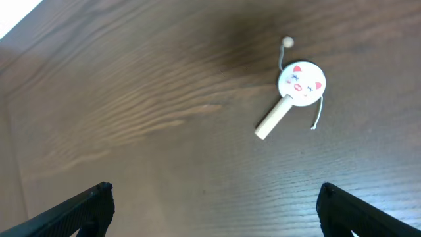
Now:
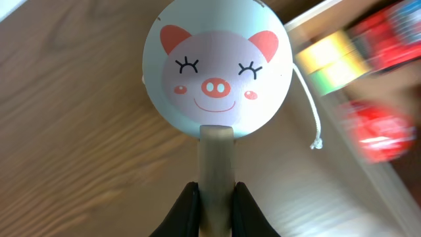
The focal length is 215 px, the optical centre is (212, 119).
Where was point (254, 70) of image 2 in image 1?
moved
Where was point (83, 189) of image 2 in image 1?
[182, 98]
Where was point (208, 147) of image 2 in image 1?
moved
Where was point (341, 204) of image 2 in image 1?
out of view
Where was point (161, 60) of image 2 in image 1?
moved
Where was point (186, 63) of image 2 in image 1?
moved
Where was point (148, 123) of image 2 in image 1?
[262, 44]
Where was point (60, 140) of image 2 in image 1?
[169, 47]
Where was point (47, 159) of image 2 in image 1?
[154, 63]
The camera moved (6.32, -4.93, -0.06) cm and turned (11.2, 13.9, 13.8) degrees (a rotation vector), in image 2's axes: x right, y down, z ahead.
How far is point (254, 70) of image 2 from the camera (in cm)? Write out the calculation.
Match in image 1: it moved, so can't triangulate
Depth by eye ≈ 6.6 cm
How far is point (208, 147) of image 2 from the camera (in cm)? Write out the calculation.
Match in image 1: it moved, so can't triangulate
Depth by eye ≈ 7.6 cm
